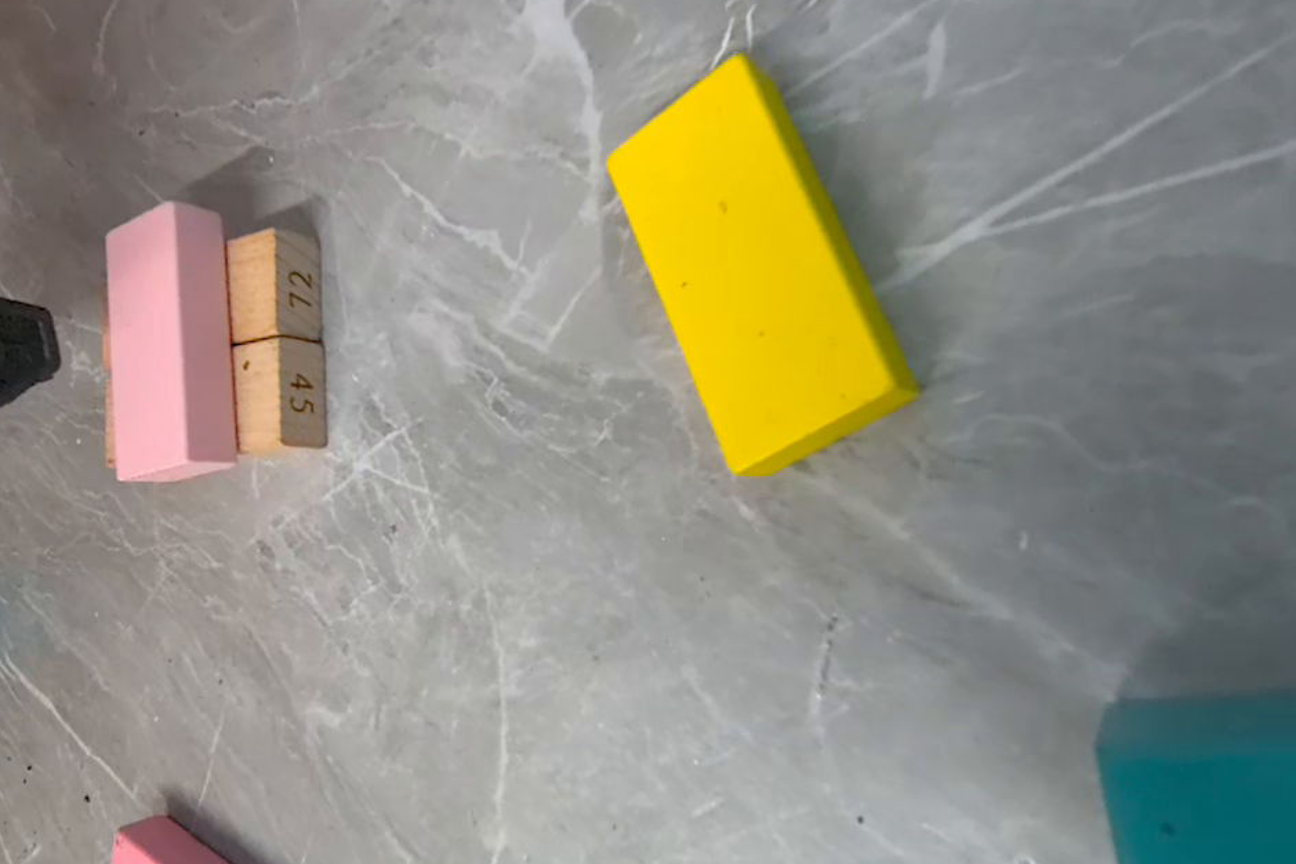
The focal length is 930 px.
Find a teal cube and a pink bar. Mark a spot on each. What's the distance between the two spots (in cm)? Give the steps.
Teal cube: pixel (1271, 827), depth ≈ 10.1 cm
Pink bar: pixel (167, 251), depth ≈ 22.1 cm
Offset across the image ≈ 19.1 cm
Depth offset = 22.1 - 10.1 = 12.0 cm
Total distance = sqrt(offset across the image^2 + depth offset^2) = sqrt(19.1^2 + 12.0^2) = 22.6 cm
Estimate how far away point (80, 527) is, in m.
0.295
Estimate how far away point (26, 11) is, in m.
0.324
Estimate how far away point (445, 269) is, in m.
0.211
